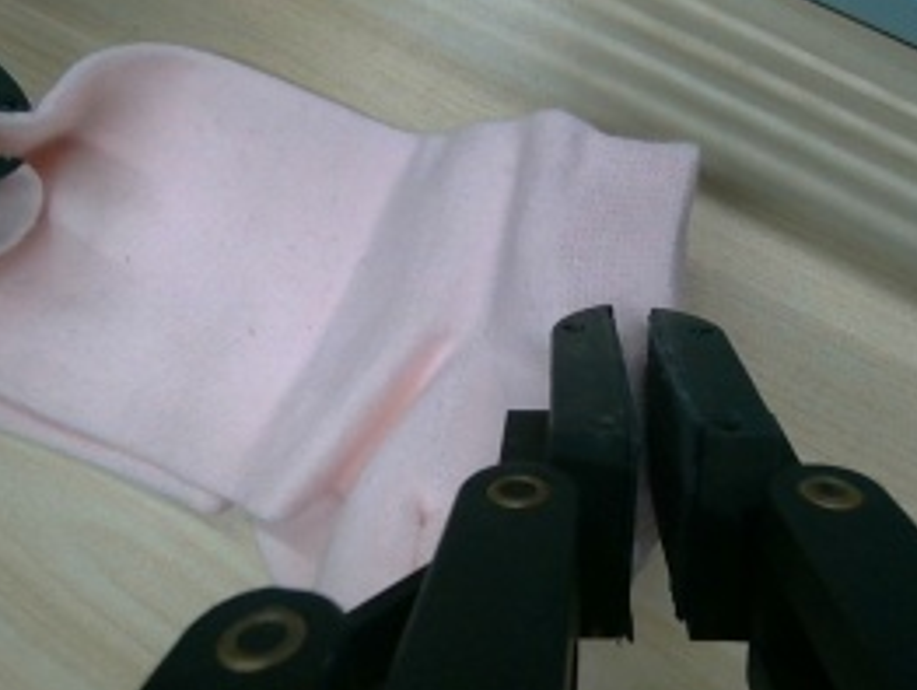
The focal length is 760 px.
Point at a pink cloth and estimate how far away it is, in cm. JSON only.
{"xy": [239, 302], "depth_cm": 15.2}
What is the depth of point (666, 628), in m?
0.143
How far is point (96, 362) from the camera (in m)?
0.153
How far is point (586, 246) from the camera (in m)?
0.131
